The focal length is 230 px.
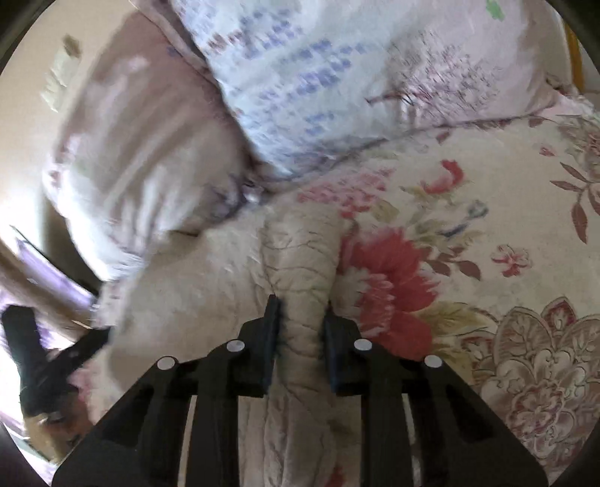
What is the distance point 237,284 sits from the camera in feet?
0.459

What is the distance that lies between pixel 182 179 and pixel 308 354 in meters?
0.230

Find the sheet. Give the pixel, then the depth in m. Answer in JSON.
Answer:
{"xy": [488, 243], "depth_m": 0.116}

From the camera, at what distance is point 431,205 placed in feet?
0.510

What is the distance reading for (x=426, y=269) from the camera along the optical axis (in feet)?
0.432

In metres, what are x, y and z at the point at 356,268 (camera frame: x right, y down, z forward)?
(0.040, 0.018, 0.158)

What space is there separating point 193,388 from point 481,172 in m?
0.234

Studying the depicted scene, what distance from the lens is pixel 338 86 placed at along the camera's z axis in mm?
162

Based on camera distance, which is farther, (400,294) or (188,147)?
(188,147)

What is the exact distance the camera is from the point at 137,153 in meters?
0.213

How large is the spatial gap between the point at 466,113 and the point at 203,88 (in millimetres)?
278

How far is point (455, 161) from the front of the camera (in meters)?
0.164

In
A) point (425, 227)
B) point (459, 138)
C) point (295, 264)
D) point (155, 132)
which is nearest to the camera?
point (295, 264)

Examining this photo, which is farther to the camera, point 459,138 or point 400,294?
point 459,138

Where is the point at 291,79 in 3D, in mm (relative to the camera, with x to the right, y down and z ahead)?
(-8, -144, 166)

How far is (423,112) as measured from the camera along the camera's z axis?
16.6cm

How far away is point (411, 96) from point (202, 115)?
0.218 m

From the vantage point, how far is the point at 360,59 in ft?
0.453
